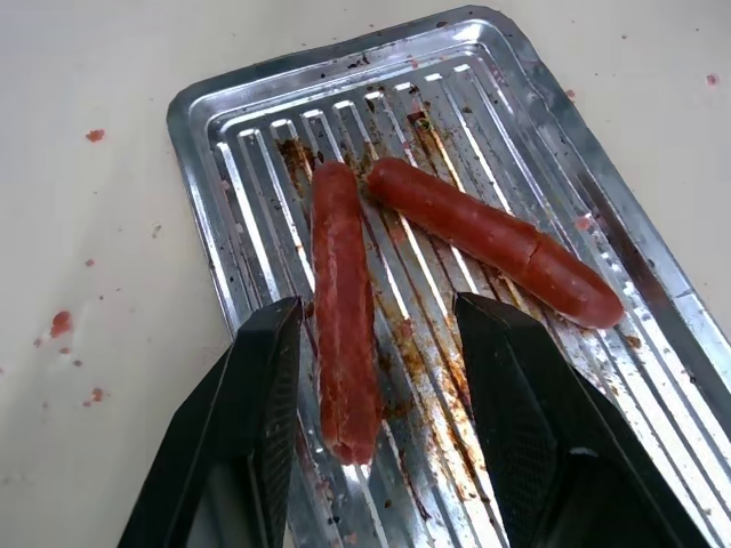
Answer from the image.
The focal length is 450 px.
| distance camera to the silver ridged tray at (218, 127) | 7 in |
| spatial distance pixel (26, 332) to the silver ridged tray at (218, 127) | 4 in |
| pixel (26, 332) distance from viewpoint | 6 in |
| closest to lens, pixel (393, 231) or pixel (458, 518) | pixel (458, 518) |
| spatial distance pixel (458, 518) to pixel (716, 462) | 3 in |
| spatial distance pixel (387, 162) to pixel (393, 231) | 1 in |
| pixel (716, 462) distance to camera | 5 in |
